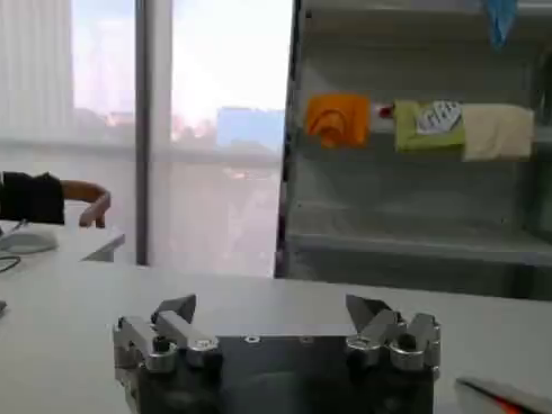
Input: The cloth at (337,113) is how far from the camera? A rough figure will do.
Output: approximately 1077 mm
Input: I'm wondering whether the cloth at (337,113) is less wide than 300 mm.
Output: yep
